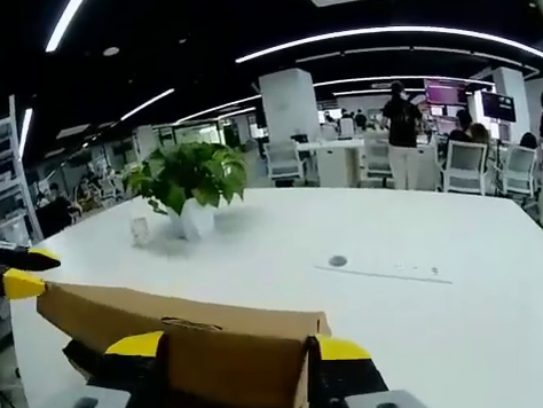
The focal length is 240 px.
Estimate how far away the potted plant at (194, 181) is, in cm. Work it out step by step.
Physical span ≈ 22.2 cm
Endpoints: (162, 149), (218, 204)
Span in pixels = √((218 - 162)² + (204 - 149)²) = 78 px
Depth = focal length · physical span / span in pixels = 240 · 22.2 / 78 = 68.3 cm
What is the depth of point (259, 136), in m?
5.52
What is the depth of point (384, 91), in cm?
471.4
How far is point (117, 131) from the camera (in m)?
5.46
